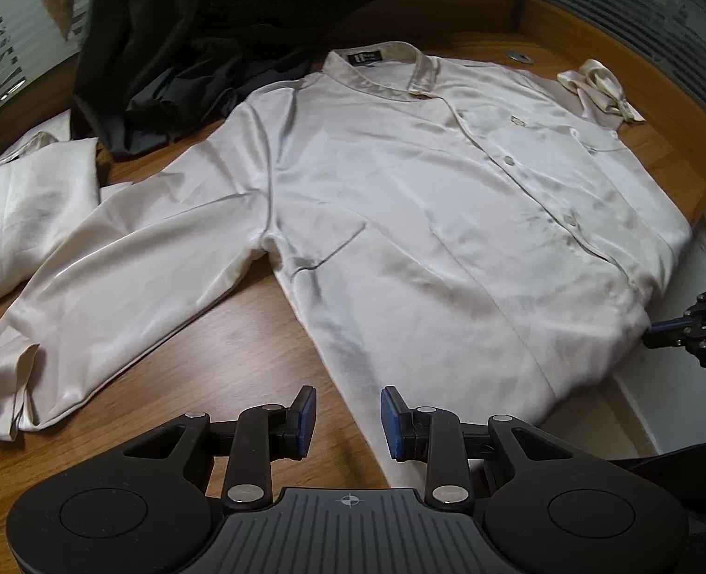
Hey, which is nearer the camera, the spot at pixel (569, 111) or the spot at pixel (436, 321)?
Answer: The spot at pixel (436, 321)
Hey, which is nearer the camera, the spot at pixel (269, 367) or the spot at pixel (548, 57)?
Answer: The spot at pixel (269, 367)
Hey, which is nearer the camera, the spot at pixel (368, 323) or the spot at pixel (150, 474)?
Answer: The spot at pixel (150, 474)
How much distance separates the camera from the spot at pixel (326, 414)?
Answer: Approx. 19.5 centimetres
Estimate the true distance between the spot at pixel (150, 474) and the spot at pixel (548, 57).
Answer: Approx. 86.0 centimetres
